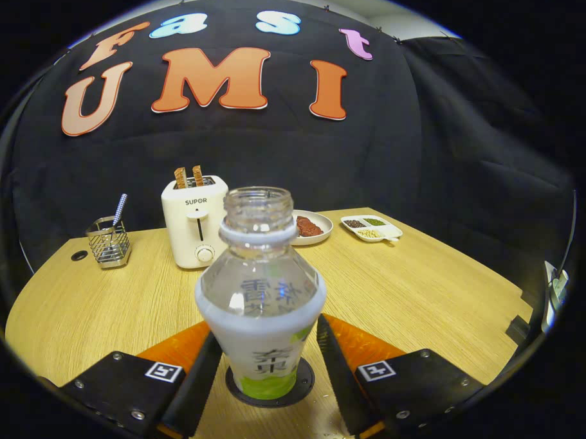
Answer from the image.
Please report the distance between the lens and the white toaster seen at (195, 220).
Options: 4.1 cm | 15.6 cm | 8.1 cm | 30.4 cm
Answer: 30.4 cm
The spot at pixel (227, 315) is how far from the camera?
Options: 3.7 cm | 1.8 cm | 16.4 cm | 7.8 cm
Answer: 7.8 cm
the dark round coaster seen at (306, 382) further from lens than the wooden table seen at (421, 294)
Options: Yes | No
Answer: No
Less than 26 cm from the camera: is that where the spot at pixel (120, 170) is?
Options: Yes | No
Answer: No
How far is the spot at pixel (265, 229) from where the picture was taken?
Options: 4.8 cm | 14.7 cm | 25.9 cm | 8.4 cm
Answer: 8.4 cm
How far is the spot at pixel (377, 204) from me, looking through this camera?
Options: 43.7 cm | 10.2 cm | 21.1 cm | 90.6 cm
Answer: 90.6 cm
